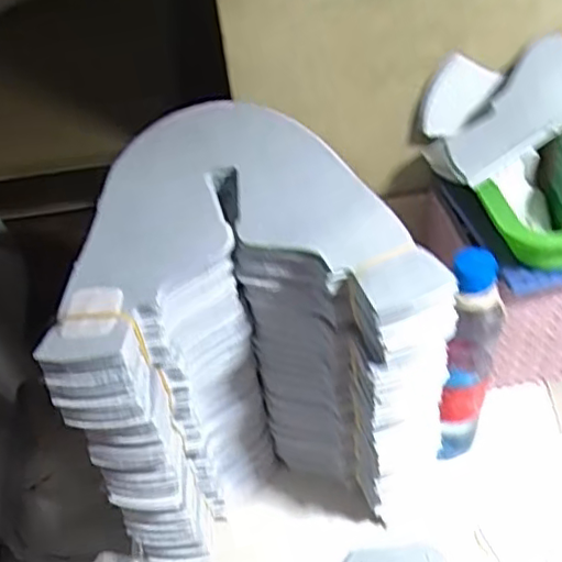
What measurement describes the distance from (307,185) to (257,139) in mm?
57

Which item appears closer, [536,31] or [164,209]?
[164,209]

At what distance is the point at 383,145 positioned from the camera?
0.679m

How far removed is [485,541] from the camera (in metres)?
0.551

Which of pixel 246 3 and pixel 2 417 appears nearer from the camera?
pixel 246 3

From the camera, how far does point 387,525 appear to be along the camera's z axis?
0.570 m

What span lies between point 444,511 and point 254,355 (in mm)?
220

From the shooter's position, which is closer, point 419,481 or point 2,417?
point 419,481

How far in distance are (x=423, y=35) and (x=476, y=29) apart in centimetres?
4.5

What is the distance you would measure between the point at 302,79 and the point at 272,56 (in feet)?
0.128

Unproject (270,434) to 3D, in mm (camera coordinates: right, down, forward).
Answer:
(-10, 142, 605)

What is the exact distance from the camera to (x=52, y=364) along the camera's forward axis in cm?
39.2

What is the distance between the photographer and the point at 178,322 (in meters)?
0.451

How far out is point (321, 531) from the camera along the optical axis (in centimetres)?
57.2

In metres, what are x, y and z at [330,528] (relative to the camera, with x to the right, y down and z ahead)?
(0.044, 0.220, 0.574)

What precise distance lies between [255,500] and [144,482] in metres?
0.154

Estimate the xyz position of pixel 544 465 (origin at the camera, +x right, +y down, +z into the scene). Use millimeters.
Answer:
(243, 170, 604)

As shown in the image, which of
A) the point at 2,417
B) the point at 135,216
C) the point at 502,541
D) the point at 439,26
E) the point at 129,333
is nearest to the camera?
the point at 129,333

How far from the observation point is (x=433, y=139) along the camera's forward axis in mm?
649

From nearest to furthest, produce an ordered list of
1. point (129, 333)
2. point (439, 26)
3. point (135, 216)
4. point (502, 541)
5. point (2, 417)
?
1. point (129, 333)
2. point (135, 216)
3. point (502, 541)
4. point (439, 26)
5. point (2, 417)

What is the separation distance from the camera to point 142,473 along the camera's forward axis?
46.9 cm

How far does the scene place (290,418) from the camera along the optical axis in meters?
0.568

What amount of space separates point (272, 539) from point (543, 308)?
31.5cm
